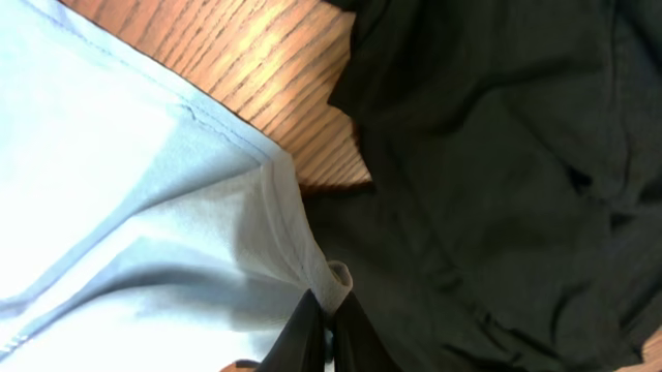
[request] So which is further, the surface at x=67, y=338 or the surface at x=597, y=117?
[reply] The surface at x=67, y=338.
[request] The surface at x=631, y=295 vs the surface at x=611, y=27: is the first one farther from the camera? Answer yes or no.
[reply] Yes.
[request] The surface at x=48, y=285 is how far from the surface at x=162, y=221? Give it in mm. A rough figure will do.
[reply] Approximately 89 mm.
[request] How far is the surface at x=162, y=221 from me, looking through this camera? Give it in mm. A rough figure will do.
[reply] Approximately 188 mm.
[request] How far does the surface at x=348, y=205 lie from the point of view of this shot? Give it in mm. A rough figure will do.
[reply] Approximately 205 mm.
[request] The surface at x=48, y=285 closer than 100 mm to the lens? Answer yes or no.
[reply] No.
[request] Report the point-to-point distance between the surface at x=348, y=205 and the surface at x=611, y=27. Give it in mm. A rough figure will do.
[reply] Approximately 164 mm.
